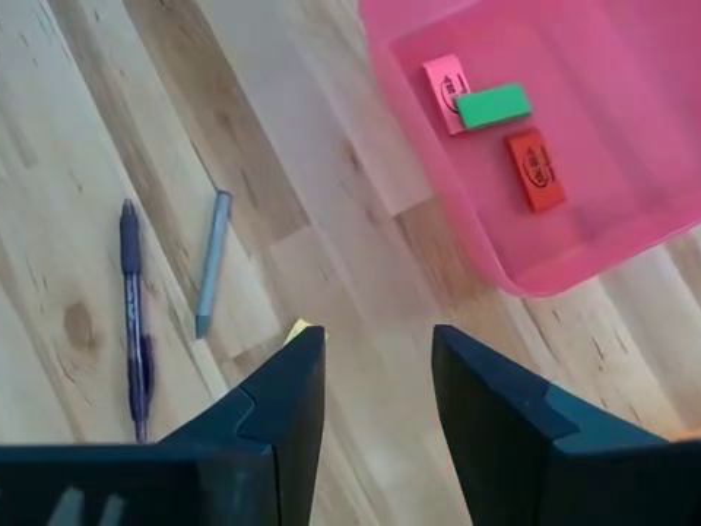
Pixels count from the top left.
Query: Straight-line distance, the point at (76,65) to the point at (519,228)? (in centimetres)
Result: 30.2 cm
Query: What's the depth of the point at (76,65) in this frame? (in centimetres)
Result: 30.6 cm
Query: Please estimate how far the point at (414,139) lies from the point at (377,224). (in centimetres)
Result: 5.8 cm
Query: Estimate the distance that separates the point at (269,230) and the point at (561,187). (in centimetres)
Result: 17.5 cm
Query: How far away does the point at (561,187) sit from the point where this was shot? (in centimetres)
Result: 28.2 cm
